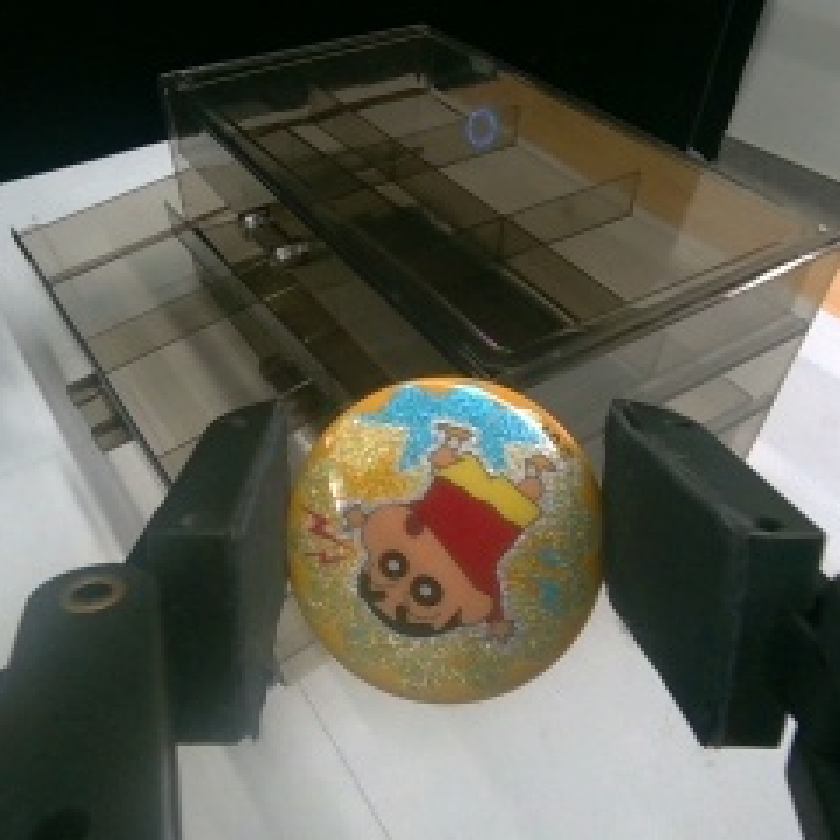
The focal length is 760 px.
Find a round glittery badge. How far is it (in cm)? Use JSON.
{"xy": [446, 509], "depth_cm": 8.6}
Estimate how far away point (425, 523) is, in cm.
8.6
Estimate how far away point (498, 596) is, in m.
0.086
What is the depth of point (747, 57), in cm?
167.0
